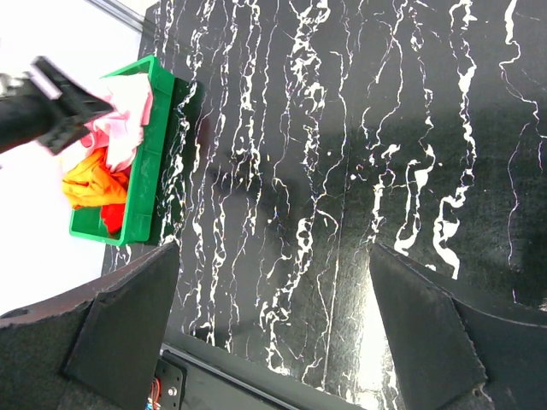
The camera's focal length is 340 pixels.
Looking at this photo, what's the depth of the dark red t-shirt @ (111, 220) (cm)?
~69.8 centimeters.

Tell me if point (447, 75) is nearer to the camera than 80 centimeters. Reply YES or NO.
YES.

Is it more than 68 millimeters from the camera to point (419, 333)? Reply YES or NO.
YES.

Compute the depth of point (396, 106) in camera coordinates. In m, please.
~0.387 meters.

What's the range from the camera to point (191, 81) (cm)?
~65.1 centimeters.

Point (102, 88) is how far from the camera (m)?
~0.657 meters.

